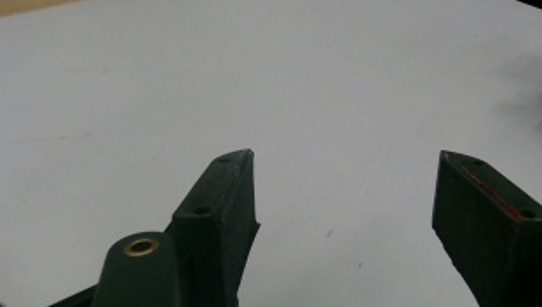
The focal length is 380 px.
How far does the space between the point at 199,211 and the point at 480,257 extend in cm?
6.0

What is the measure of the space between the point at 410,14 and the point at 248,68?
191 millimetres

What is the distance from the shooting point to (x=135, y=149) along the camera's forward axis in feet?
0.74

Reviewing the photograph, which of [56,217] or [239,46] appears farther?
[239,46]

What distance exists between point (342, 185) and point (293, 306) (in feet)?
0.24

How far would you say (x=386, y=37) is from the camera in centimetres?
33.1

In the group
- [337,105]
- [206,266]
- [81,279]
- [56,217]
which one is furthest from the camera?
[337,105]

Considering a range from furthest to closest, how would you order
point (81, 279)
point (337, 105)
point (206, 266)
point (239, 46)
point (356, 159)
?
point (239, 46) > point (337, 105) > point (356, 159) > point (81, 279) > point (206, 266)

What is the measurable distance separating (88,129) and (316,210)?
5.70 inches

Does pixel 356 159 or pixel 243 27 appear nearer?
pixel 356 159

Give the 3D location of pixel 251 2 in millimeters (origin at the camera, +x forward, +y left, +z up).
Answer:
(373, 18, 147)

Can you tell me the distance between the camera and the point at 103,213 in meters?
0.19

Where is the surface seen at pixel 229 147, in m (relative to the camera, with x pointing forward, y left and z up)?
(0.228, 0.024, 0.004)

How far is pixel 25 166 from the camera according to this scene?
0.21 meters

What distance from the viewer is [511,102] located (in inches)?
10.53

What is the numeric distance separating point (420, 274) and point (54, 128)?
0.722ft

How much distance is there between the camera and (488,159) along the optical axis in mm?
223

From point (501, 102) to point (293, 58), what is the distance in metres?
0.16

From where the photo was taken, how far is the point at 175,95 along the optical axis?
263 mm

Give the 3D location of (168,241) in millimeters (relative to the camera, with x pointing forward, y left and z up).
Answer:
(72, 19, -16)

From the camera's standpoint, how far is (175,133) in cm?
23.6

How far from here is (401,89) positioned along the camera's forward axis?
27.5cm

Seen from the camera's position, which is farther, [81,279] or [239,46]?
[239,46]
